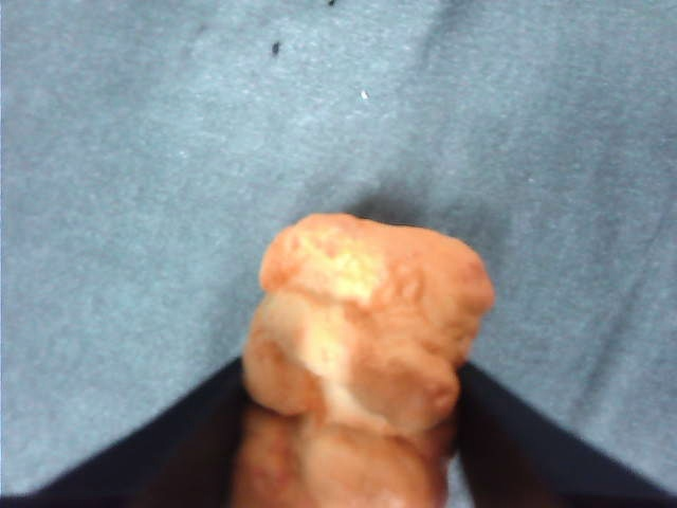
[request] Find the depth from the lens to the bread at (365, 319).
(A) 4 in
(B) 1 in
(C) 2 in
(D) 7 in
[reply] (A) 4 in
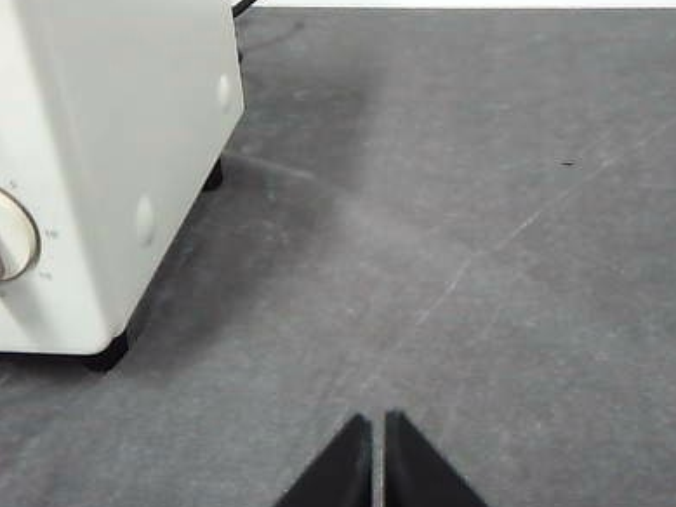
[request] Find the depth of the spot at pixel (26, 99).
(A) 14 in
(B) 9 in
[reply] (B) 9 in
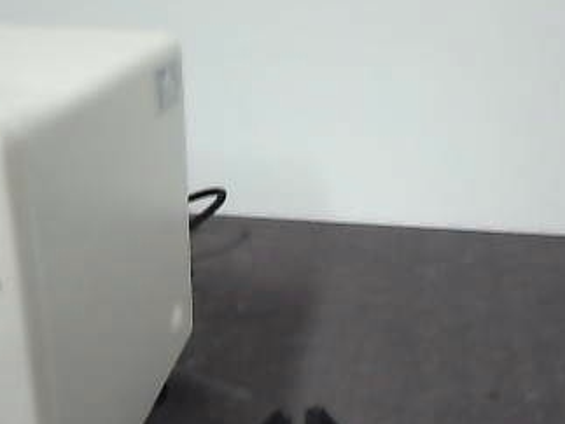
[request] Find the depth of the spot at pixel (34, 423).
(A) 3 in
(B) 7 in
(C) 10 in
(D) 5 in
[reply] (C) 10 in
